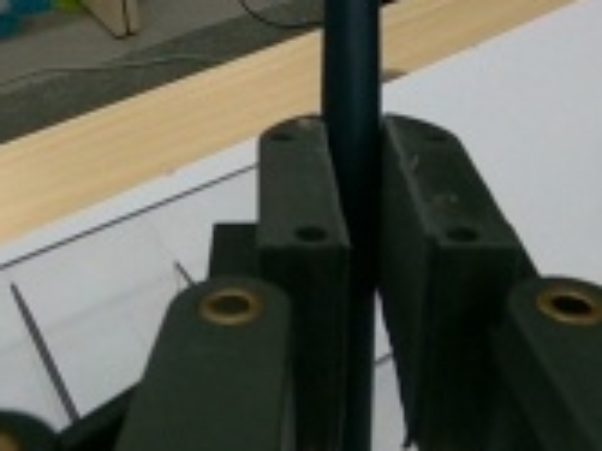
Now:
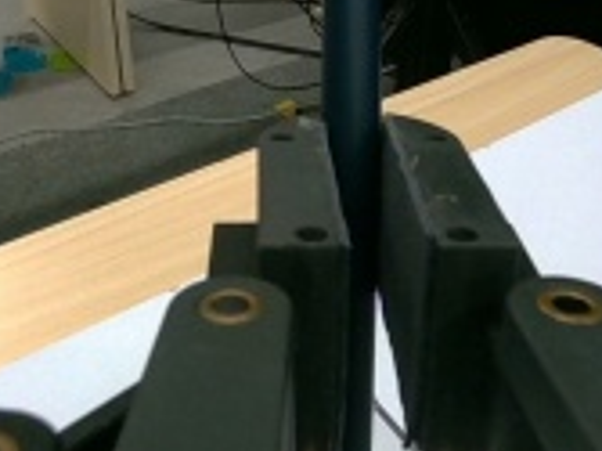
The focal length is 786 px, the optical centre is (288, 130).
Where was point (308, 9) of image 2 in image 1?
out of view
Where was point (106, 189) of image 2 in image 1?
hidden
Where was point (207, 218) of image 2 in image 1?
[205, 116]
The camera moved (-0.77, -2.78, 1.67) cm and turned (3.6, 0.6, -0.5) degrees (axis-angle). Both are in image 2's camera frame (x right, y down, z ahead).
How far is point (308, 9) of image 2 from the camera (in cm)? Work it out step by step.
Match in image 1: out of view, so can't triangulate
Depth ≈ 219.6 cm
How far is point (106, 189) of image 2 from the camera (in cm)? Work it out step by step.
Match in image 1: hidden, so can't triangulate
Depth ≈ 157.6 cm
